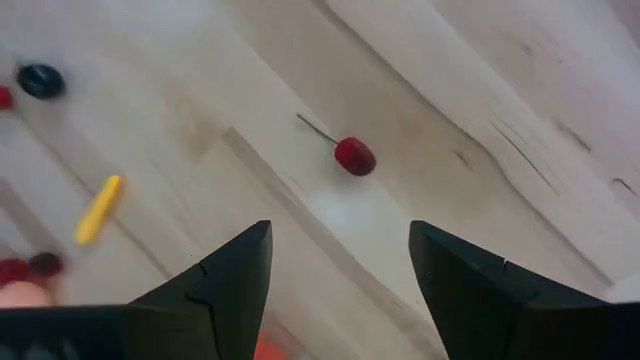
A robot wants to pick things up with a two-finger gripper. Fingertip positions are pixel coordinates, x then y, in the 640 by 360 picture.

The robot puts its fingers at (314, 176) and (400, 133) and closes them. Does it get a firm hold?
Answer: Yes

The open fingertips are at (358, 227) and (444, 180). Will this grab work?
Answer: No

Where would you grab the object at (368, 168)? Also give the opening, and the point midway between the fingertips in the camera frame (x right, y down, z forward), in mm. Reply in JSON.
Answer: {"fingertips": [[335, 178], [380, 131]], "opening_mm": 39, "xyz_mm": [23, -13, 194]}

